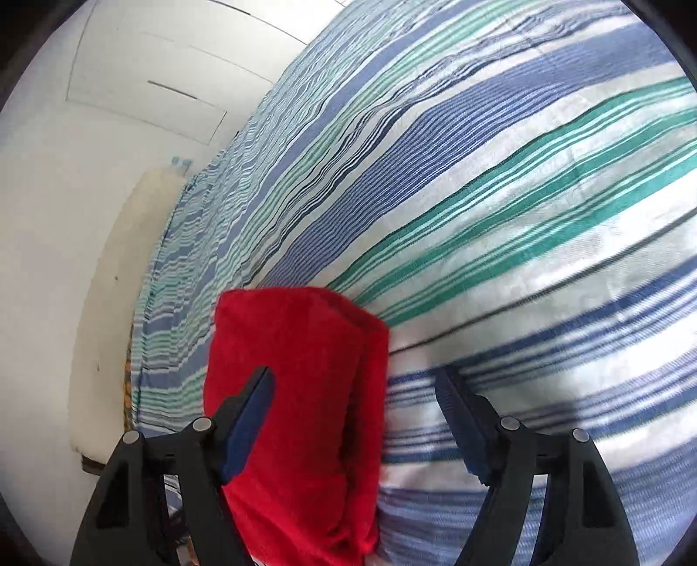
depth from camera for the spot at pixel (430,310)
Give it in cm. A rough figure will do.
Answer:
13 cm
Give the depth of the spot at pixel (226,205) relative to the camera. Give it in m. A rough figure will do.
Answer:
0.69 m
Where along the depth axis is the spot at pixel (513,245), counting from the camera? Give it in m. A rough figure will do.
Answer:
0.10 m
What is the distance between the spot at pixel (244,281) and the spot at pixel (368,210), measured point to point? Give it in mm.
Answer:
247 mm
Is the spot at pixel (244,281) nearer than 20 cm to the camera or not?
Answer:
no
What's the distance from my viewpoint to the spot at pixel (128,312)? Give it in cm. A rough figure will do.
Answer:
87 cm
